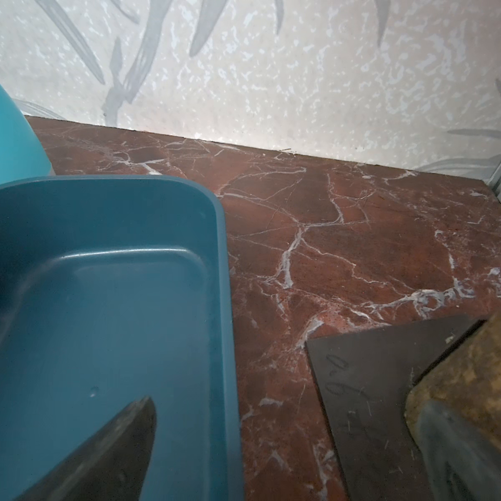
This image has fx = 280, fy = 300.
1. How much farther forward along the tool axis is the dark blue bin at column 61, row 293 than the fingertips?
10.8 cm
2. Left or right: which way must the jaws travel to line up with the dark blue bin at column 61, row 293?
left
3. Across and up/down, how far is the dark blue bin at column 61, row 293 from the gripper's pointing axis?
left 16.5 cm, down 2.9 cm
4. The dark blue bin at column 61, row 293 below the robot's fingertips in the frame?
no
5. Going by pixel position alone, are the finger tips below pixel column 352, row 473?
no
